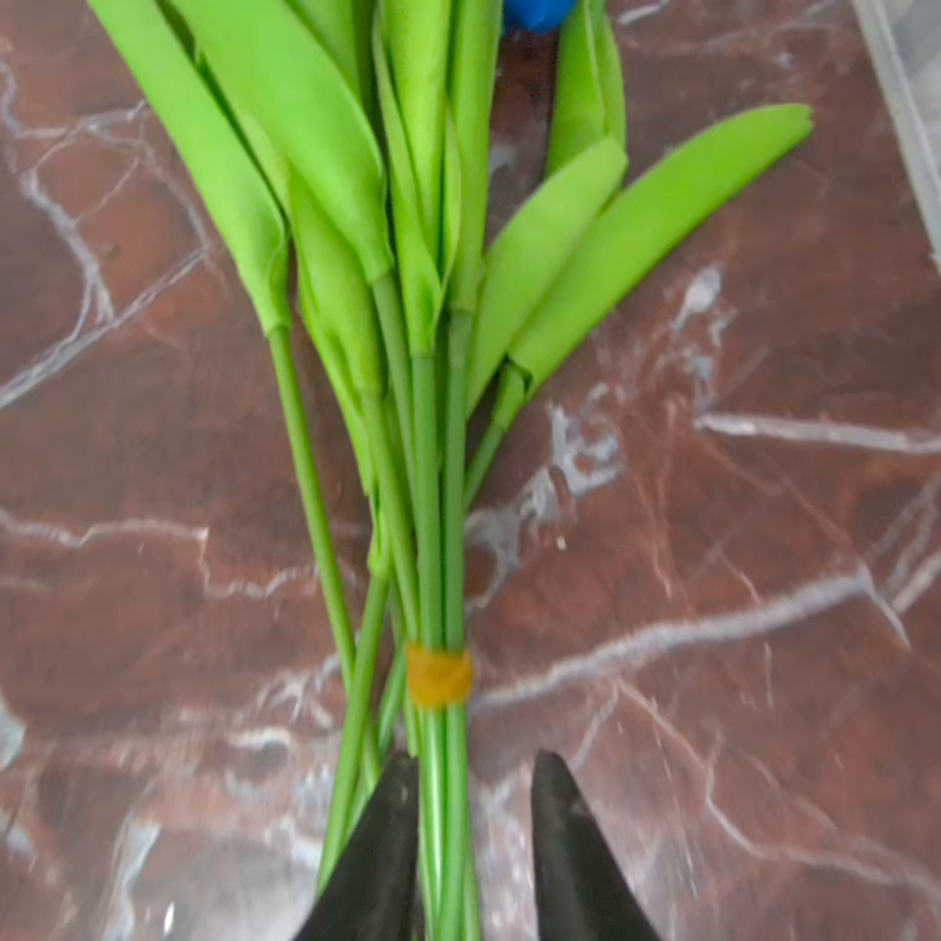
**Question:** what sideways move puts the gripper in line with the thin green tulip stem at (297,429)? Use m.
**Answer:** 0.038 meters to the left.

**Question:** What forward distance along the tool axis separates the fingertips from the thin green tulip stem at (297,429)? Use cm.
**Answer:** Approx. 5.2 centimeters.

